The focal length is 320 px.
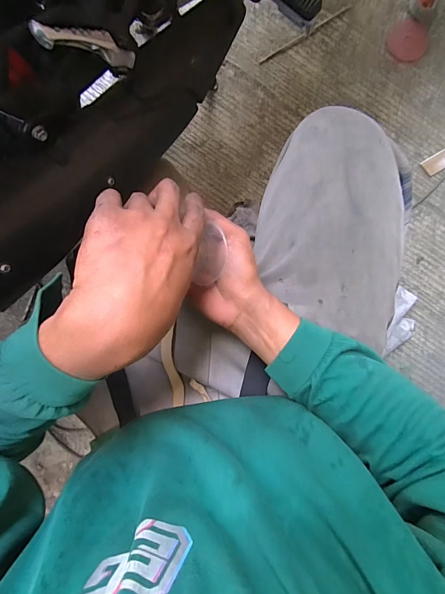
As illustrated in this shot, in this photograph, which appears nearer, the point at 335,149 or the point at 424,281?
the point at 335,149

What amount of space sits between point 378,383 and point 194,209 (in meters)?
0.24

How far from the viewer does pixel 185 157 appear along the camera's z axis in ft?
2.53

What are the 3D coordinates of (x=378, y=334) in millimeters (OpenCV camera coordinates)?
(185, 45, 384)

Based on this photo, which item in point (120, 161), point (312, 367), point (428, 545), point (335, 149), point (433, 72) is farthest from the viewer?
point (433, 72)

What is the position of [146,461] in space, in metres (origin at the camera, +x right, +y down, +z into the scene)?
(-0.076, 0.165, 0.324)

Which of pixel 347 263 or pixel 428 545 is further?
pixel 347 263

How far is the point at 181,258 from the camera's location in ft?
0.78

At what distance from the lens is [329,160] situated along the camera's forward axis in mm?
352

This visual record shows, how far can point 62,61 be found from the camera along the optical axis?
0.34 m

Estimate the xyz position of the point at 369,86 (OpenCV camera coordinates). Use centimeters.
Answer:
(35.2, -50.3, 77.4)

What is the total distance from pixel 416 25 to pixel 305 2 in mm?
517

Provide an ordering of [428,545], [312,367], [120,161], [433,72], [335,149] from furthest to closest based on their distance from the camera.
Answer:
[433,72], [120,161], [335,149], [312,367], [428,545]

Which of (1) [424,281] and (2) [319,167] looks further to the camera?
(1) [424,281]

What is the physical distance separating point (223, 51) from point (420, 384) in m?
0.84

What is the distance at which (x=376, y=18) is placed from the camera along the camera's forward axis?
0.77 m

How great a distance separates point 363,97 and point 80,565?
3.150 feet

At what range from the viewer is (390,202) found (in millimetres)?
364

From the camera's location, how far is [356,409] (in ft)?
1.02

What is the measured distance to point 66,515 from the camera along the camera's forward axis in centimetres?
24.7

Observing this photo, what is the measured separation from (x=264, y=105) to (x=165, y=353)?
2.166ft

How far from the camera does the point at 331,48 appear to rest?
2.514 ft

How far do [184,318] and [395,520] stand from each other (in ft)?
0.95
